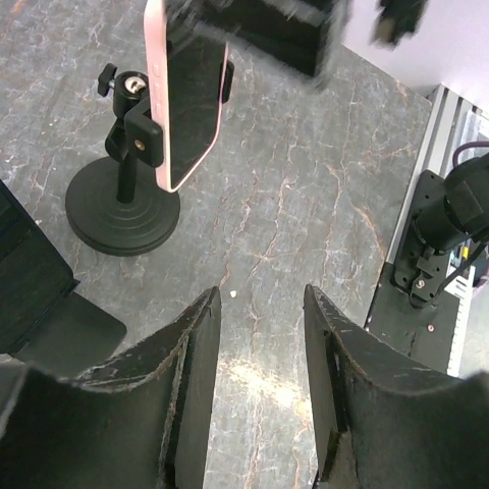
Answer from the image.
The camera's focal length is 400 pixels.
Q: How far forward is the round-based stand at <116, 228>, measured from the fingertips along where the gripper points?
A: 18.0 cm forward.
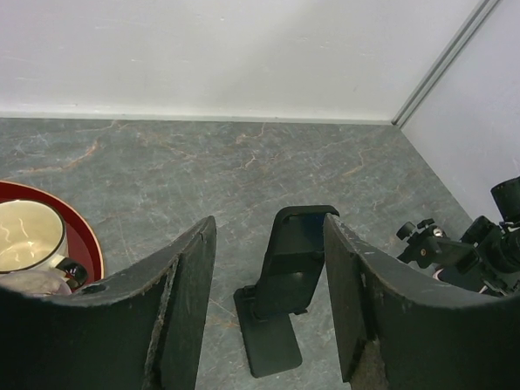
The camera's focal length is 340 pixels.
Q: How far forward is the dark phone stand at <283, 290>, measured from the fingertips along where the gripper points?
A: 7.4 cm forward.
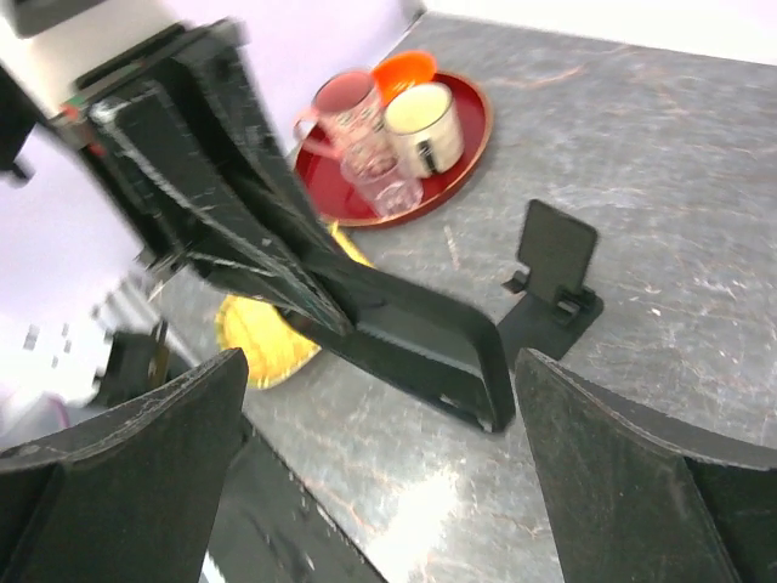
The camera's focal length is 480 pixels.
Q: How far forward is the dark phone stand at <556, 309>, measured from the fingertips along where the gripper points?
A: 18.5 cm forward.
